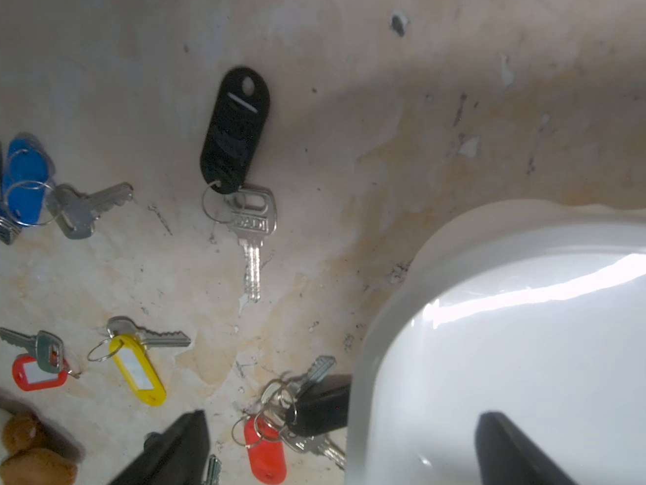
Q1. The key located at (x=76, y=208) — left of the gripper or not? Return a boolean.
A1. True

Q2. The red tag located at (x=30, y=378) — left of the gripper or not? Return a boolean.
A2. True

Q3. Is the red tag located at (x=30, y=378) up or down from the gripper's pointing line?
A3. Down.

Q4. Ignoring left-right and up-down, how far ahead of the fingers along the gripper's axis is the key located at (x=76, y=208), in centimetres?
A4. 9.7 centimetres.

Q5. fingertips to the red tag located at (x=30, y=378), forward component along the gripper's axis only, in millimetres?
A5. 101 millimetres.

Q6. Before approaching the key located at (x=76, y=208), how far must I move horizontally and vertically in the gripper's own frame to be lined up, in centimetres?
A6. 14.2 centimetres to the left / 2.5 centimetres up.

